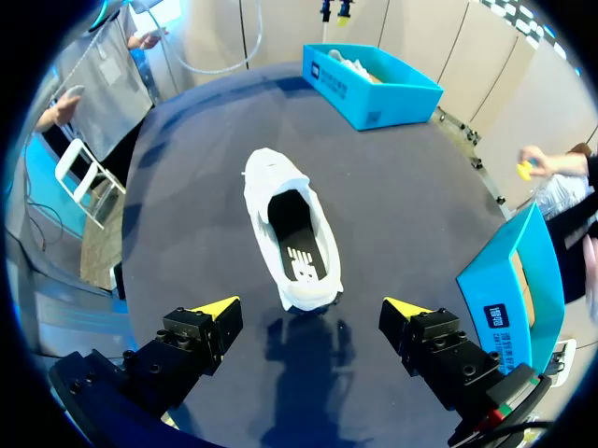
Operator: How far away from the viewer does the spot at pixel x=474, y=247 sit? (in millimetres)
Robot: It's roughly 336 mm from the lens.
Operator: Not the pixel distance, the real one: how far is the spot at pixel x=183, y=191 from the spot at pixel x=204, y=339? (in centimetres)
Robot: roughly 39.2 cm
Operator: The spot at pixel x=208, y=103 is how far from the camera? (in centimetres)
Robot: The camera is 49.3 cm from the spot at pixel x=208, y=103.
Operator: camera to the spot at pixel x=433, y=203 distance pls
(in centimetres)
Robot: The depth is 37.2 cm.
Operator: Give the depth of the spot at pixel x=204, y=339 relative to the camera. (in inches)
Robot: 2.6 in.
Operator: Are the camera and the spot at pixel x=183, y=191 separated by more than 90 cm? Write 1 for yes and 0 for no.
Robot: 0
